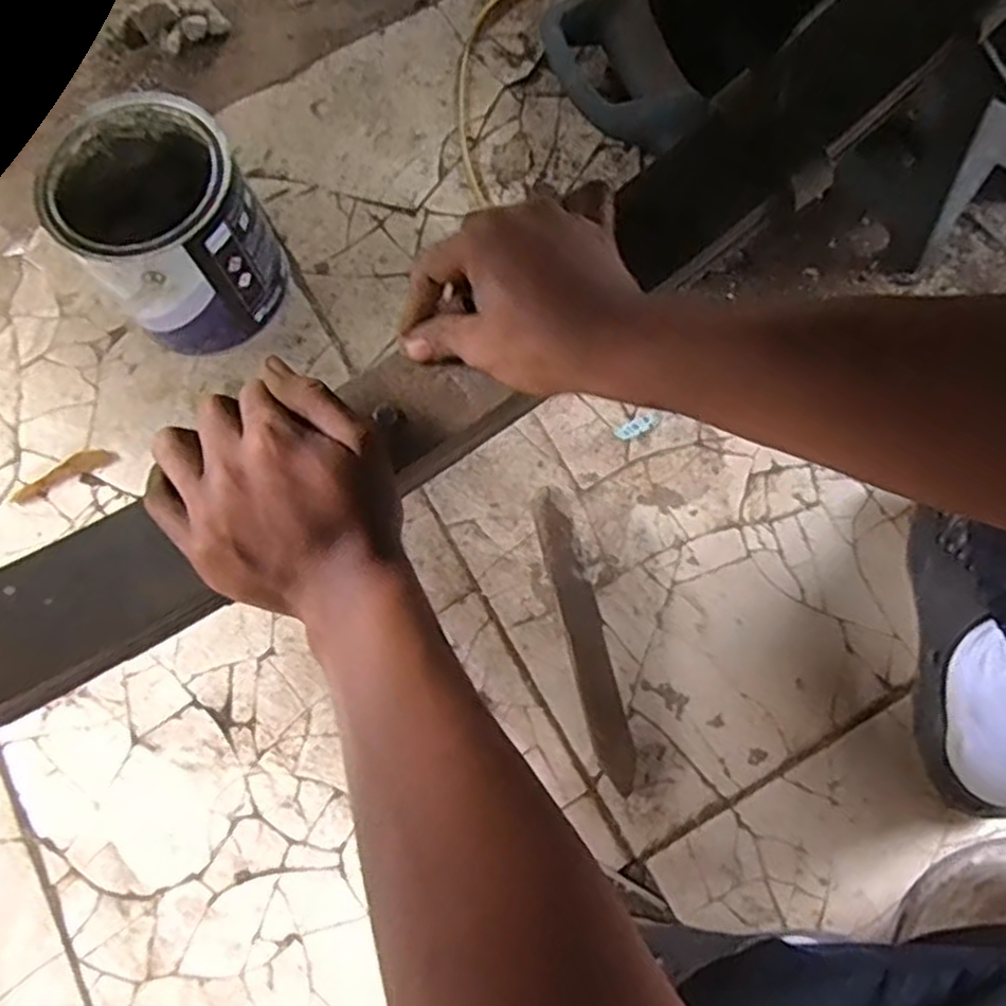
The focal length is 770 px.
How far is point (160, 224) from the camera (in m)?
0.59
